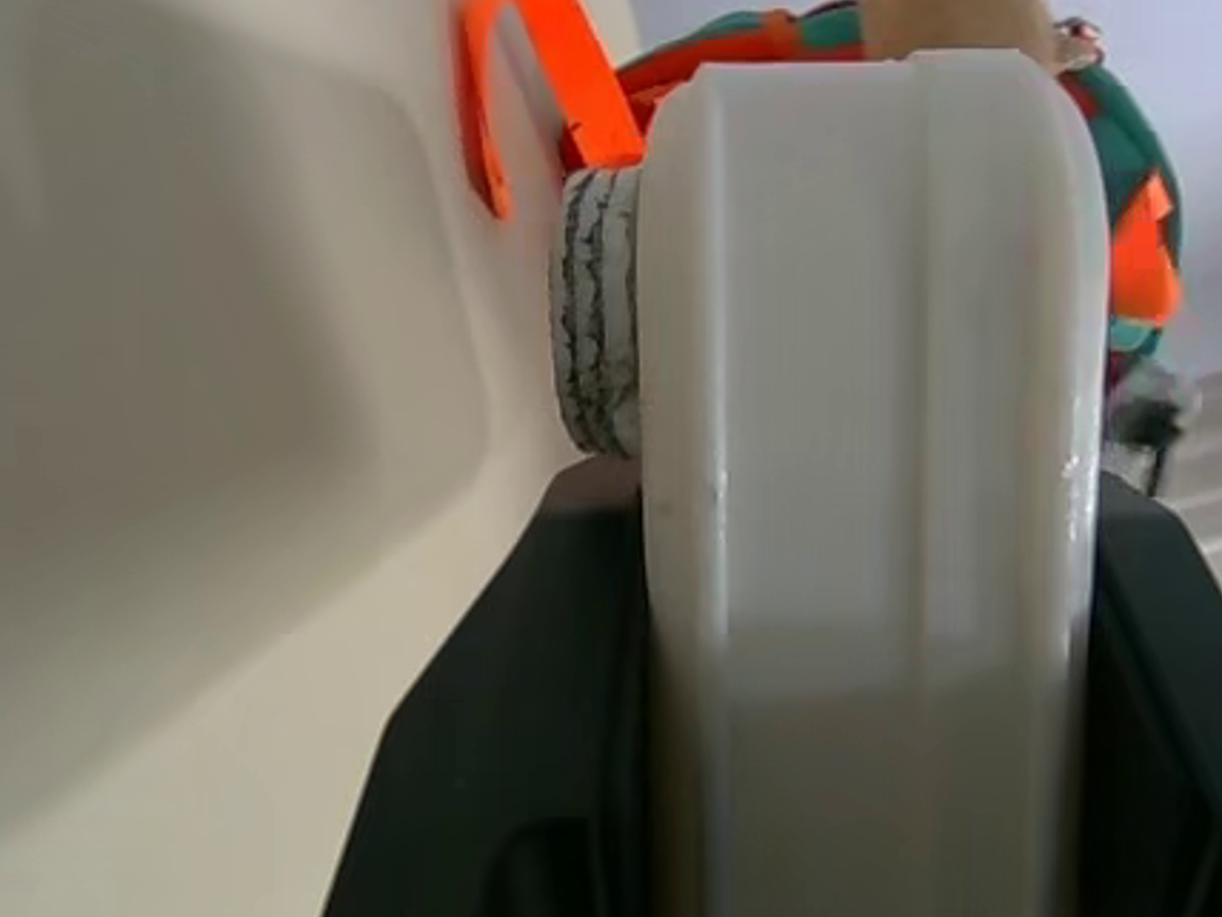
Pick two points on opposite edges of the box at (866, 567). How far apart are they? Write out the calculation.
Real size ≈ 2.6 cm
Opposite edges: (646, 567), (1092, 567)
Size in pixels = 1092 − 646 = 446 px
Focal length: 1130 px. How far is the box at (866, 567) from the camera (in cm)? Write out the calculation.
Depth = focal length × real size / size in pixels = 1130 × 2.6 / 446 = 6.6 cm
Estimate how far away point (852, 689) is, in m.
0.065
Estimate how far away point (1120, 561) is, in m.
0.071
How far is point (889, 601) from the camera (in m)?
0.064
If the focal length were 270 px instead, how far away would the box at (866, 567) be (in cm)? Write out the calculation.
Depth = focal length × real size / size in pixels = 270 × 2.6 / 446 = 1.6 cm
